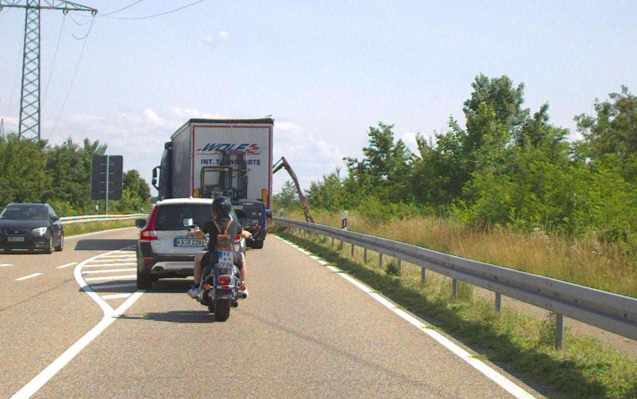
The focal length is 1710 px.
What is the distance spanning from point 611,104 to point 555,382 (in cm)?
5645

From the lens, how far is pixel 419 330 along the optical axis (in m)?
19.8

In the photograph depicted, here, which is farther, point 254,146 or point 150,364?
point 254,146

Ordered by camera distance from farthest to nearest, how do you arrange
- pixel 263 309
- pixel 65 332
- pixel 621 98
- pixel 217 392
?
pixel 621 98, pixel 263 309, pixel 65 332, pixel 217 392

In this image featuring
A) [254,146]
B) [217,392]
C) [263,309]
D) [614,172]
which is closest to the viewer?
[217,392]

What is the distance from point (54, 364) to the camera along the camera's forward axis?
15.3m

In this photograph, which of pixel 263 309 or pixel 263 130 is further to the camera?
pixel 263 130

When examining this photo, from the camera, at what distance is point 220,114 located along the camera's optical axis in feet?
172

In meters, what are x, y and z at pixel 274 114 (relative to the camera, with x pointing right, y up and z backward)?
(-1.35, 2.58, -52.54)

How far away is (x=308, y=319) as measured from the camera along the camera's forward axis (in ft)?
69.8

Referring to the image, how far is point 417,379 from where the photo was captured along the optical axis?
47.1 ft

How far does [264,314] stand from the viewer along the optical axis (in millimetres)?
22019

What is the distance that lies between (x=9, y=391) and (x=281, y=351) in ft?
13.5

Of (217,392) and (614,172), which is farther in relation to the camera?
(614,172)

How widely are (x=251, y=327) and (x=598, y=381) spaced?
23.1 feet

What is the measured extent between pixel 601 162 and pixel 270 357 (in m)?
36.9

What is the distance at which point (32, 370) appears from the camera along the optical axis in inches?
579

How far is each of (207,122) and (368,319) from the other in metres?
30.8

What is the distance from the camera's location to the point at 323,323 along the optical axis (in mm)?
20768

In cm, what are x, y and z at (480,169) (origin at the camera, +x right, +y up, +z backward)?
(754, 136, -7951)

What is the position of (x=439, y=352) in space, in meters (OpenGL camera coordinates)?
(1.18, -1.49, -16.80)

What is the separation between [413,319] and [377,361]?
5.75 metres

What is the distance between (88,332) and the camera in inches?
745
